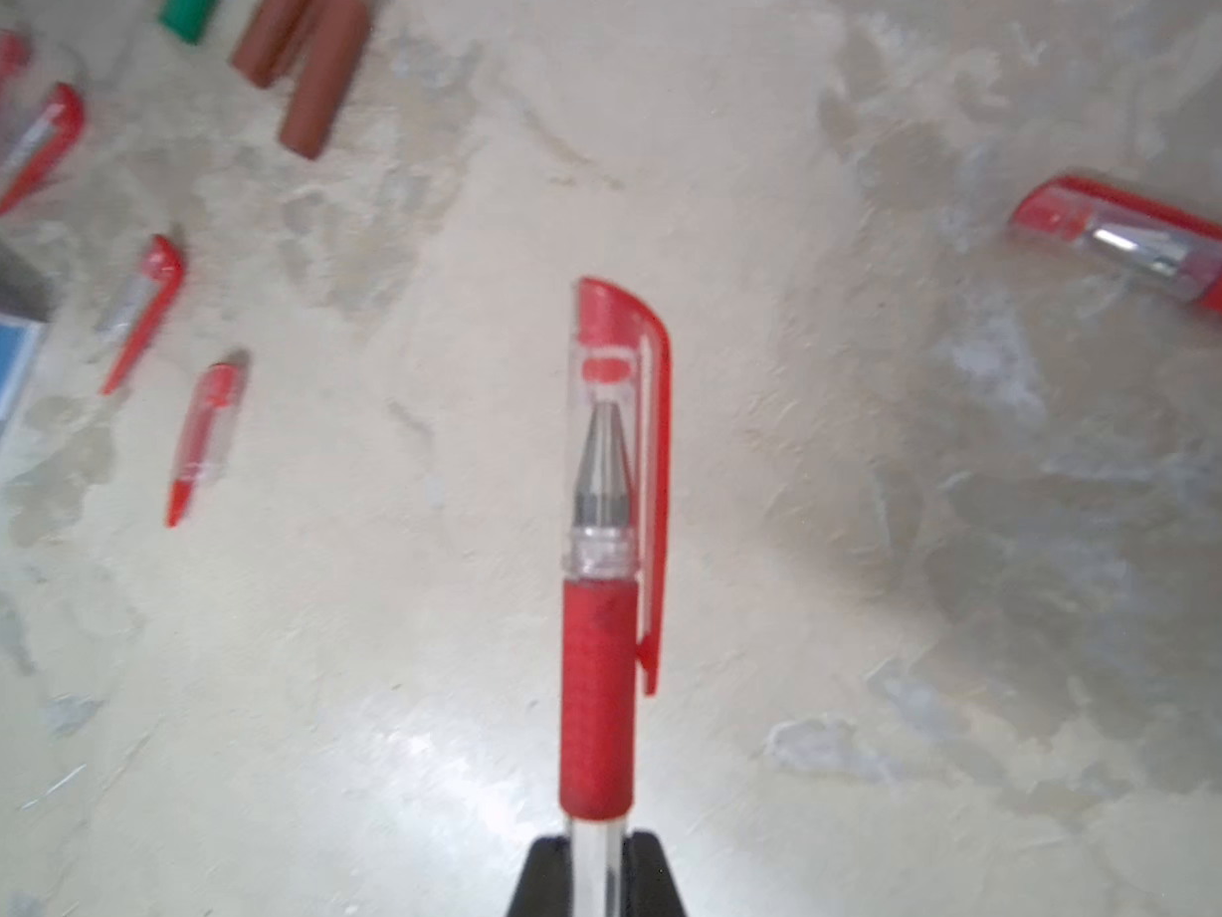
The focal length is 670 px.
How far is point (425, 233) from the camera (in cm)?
19.1
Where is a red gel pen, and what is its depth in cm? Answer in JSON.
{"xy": [216, 394], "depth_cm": 20.5}
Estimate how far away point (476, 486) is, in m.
0.186
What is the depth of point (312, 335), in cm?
20.3
